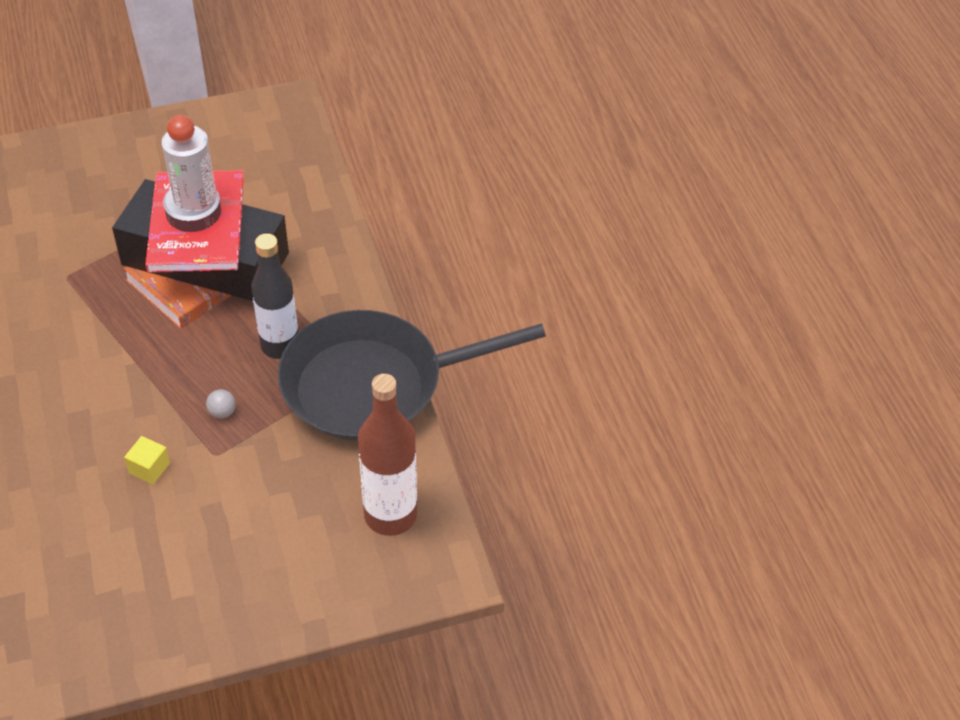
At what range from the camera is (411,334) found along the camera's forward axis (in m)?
2.280

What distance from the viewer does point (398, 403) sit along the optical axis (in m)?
2.236

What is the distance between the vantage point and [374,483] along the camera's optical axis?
2000 millimetres

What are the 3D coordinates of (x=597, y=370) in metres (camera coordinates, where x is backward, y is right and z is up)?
(-3.272, 0.258, -0.023)

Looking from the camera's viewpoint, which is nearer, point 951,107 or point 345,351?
point 345,351

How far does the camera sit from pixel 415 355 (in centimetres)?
228.0

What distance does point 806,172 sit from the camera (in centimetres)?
367.4

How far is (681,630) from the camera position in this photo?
2875mm

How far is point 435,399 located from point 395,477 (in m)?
1.230

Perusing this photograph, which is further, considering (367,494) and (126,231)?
(126,231)

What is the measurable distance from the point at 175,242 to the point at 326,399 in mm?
332

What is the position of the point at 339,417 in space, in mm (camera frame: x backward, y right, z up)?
(-2217, -209, -86)

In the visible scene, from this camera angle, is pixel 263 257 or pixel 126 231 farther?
pixel 126 231

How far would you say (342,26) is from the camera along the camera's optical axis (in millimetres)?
3990

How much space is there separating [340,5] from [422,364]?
2047 mm

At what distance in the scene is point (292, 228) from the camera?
8.083 ft

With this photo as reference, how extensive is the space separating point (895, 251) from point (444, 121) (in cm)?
115.1
